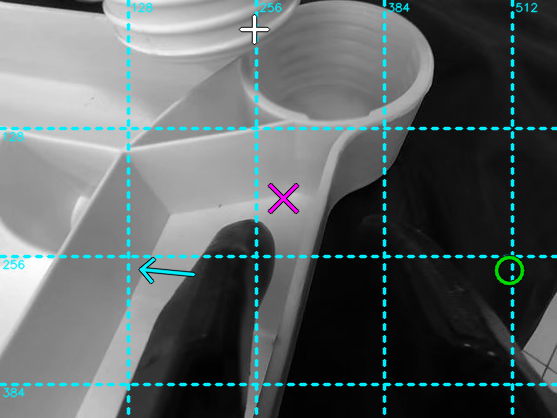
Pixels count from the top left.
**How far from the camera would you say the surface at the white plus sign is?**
98 mm

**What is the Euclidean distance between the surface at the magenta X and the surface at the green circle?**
74 mm

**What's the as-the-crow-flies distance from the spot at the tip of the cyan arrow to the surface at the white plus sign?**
84 mm

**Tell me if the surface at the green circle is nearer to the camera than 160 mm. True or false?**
true

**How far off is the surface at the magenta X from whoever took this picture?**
126 mm

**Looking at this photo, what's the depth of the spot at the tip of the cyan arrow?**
119 mm

